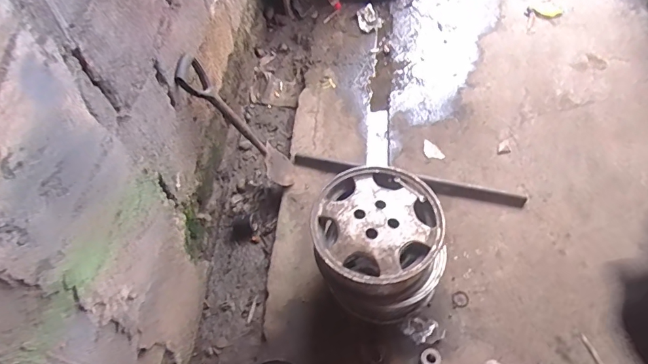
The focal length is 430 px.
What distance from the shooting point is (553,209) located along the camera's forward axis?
62.28 inches

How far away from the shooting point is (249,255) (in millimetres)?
1607

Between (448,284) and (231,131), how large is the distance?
102.5 centimetres

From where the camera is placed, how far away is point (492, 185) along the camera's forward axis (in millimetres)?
1656

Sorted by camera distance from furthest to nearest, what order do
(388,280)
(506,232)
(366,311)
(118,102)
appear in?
(506,232)
(366,311)
(388,280)
(118,102)

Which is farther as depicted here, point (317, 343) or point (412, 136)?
point (412, 136)

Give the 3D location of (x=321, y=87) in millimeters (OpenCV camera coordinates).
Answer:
(-10, -432, 1976)

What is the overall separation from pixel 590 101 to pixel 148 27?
5.767ft

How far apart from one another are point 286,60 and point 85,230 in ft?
4.826

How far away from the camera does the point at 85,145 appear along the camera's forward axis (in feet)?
2.783

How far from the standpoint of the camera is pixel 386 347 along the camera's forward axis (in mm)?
1339

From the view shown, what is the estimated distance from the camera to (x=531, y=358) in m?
1.290

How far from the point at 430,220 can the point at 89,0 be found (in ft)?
3.265

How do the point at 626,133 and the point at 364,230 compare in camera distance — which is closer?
the point at 364,230

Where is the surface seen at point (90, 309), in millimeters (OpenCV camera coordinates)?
(-476, 260, 879)

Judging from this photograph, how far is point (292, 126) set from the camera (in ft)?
6.221

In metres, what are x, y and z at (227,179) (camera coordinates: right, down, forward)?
(-0.390, -0.012, 1.748)

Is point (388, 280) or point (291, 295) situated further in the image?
point (291, 295)

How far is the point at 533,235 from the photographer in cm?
153.1

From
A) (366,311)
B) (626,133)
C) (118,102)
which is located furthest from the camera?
(626,133)

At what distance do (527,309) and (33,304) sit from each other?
1.334 meters

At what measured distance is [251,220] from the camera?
5.316 ft

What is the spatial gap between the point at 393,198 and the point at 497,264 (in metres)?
0.496
